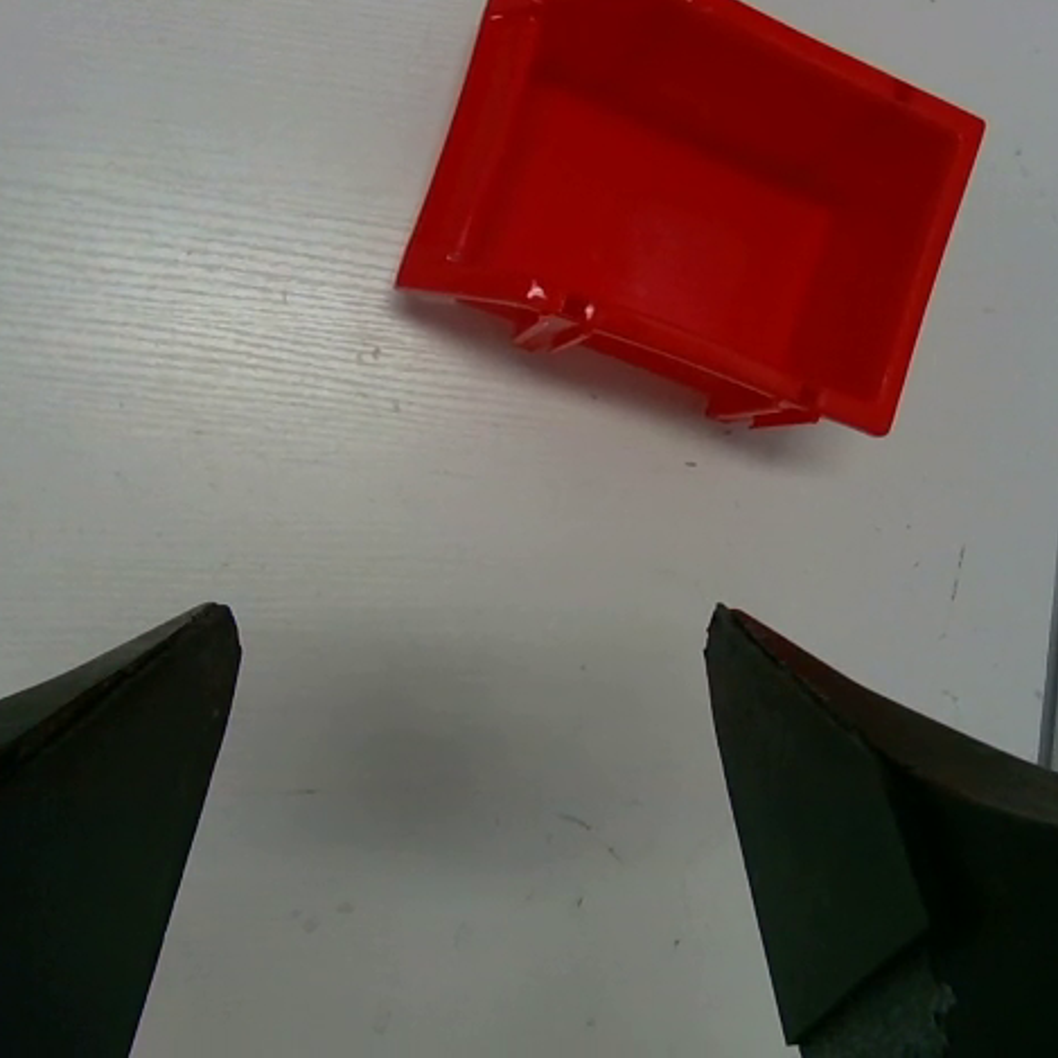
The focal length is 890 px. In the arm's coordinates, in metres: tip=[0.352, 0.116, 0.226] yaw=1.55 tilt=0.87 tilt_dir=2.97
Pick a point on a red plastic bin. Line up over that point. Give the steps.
Red plastic bin: pixel (680, 188)
Where the gripper would land: (397, 555)
Gap right in the picture ≈ 0.116 m
Gap up in the picture ≈ 0.155 m
Picture right, in the arm's axes = (cos(yaw), sin(yaw)) = (cos(1.55), sin(1.55)) = (0.021, 1.000)
Picture up, in the arm's axes = (-sin(yaw), cos(yaw)) = (-1.000, 0.021)
Move = gap right · picture right + gap up · picture up = 0.116 · (0.021, 1.000) + 0.155 · (-1.000, 0.021) = (-0.153, 0.119) m
New position = tip + move = (0.352, 0.116) + (-0.153, 0.119) = (0.199, 0.235) m
Length of the move = √((-0.153)² + 0.119²) = 0.194 m
Lined up already (within 0.02 m)? 0.194 ≥ 0.02, so no
